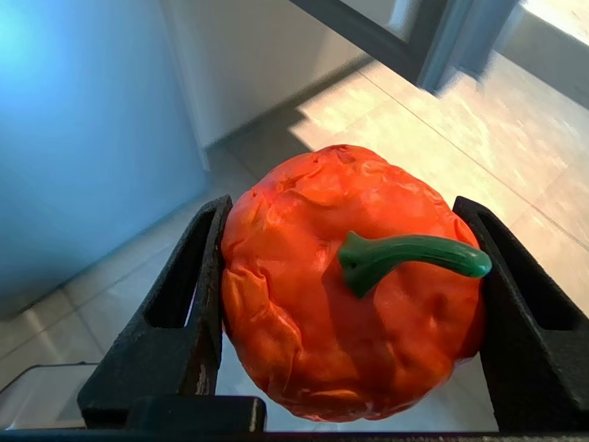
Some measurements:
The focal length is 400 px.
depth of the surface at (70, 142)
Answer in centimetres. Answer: about 76.4 centimetres
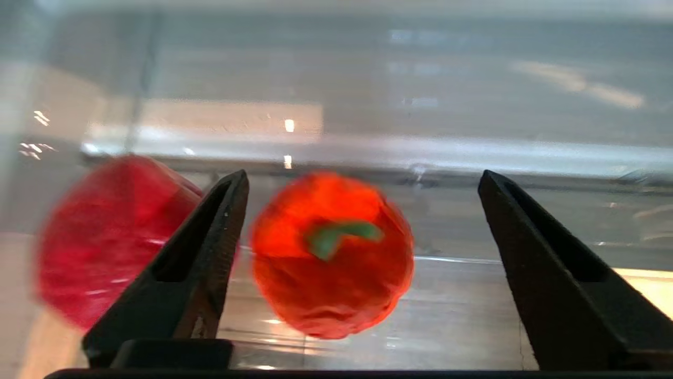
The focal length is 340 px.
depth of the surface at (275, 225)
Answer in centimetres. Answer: about 12.8 centimetres
